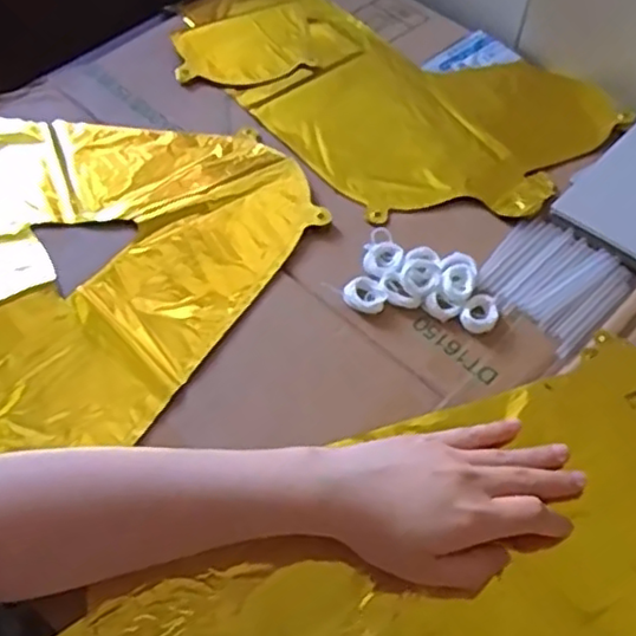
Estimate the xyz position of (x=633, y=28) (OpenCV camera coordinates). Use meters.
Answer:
(0.259, -0.238, 0.623)

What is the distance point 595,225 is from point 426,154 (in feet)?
0.45

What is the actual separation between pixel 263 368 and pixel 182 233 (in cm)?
12.1

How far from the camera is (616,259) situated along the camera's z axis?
0.54 m

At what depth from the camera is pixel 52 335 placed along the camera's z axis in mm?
487

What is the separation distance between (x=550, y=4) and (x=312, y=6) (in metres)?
0.21

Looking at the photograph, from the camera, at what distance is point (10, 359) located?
476 millimetres

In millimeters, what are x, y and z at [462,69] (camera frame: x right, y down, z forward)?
(128, -221, 667)

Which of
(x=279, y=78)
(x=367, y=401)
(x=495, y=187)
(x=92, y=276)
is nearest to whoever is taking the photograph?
(x=367, y=401)

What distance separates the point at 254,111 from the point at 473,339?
27.0 centimetres

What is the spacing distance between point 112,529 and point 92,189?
31.1 cm

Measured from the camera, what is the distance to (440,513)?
0.38 metres

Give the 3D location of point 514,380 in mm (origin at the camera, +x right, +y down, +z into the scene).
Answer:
(125, 40, 479)

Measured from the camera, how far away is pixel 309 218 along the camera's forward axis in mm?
546

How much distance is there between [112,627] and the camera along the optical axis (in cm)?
38.7

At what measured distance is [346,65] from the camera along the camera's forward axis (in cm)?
66.0

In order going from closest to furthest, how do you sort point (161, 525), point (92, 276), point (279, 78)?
point (161, 525)
point (92, 276)
point (279, 78)

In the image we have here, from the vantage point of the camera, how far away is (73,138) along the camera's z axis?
0.58 m

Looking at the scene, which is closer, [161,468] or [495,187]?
[161,468]

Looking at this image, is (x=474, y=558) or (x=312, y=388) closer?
(x=474, y=558)

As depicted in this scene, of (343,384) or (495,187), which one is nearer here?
(343,384)

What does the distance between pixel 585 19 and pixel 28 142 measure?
0.47 metres

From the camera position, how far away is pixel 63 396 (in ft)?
1.50
